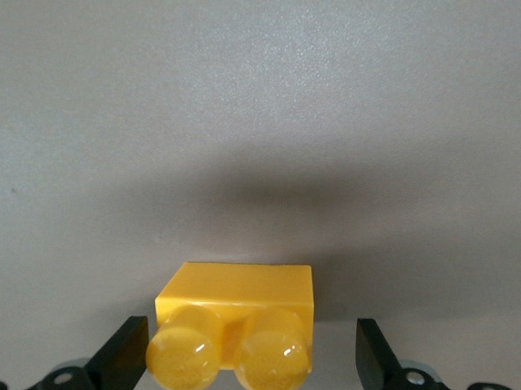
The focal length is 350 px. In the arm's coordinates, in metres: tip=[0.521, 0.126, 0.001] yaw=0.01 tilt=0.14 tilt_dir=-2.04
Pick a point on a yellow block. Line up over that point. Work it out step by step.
Yellow block: at (240, 316)
Where the gripper would land: (256, 314)
Error right in the image ≈ -0.001 m
Error up in the image ≈ 0.022 m
Image right, in the arm's axes = (cos(yaw), sin(yaw)) = (cos(0.01), sin(0.01)) = (1.000, 0.010)
Image up, in the arm's axes = (-sin(yaw), cos(yaw)) = (-0.010, 1.000)
Move = error right * image right + error up * image up = -0.001 * (1.000, 0.010) + 0.022 * (-0.010, 1.000) = (-0.001, 0.022) m
New position = tip + move = (0.521, 0.126) + (-0.001, 0.022) = (0.520, 0.148) m
Length of the move = sqrt((-0.001)^2 + 0.022^2) = 0.022 m
Lined up already (within 0.02 m)? 0.022 >= 0.02, so no
